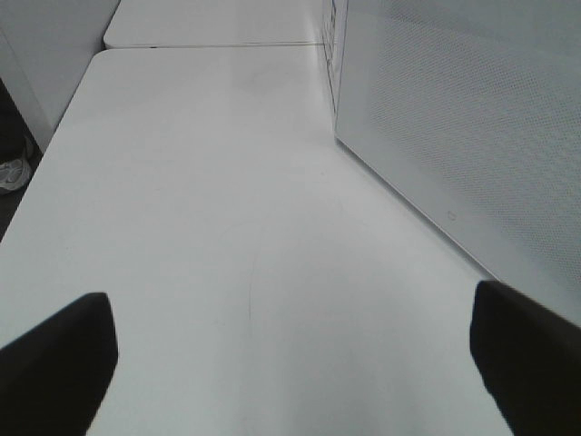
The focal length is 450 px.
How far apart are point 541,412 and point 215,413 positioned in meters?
0.287

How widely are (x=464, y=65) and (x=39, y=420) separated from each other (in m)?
0.344

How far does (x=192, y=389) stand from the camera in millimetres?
346

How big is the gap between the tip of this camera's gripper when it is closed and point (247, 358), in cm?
26.2

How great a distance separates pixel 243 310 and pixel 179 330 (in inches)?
2.20

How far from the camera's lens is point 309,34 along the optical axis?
0.729 meters

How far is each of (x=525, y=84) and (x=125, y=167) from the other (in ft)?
1.344

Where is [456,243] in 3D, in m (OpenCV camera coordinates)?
(0.163, 0.045, 0.439)

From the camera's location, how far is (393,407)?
1.101 feet

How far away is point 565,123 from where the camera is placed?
292 millimetres

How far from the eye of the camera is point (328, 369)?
1.166ft

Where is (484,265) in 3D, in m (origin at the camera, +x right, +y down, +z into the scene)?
(0.180, 0.062, 0.416)

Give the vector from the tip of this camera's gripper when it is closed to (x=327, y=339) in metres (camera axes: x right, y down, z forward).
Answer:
(0.032, 0.085, 0.251)

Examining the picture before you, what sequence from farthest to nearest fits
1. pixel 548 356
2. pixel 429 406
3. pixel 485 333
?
pixel 429 406 → pixel 485 333 → pixel 548 356

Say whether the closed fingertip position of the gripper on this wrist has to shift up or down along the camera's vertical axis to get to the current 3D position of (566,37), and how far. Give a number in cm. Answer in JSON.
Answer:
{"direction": "up", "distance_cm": 12.7}

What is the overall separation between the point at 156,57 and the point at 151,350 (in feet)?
1.543

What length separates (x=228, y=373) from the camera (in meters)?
0.353

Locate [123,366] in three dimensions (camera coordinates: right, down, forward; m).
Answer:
(-0.132, 0.133, 0.359)

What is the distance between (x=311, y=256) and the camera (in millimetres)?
430

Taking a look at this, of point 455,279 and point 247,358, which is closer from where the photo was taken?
point 247,358

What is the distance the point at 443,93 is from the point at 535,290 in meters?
0.178

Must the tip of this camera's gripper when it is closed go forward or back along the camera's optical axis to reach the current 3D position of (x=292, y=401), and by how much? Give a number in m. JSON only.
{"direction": "forward", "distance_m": 0.217}

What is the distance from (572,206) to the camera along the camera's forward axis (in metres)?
0.311

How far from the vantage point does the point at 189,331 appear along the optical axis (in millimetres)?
378

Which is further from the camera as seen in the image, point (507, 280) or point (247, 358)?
point (507, 280)

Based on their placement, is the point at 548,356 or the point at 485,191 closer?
the point at 548,356

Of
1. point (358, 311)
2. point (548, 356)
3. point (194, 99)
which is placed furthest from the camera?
point (194, 99)
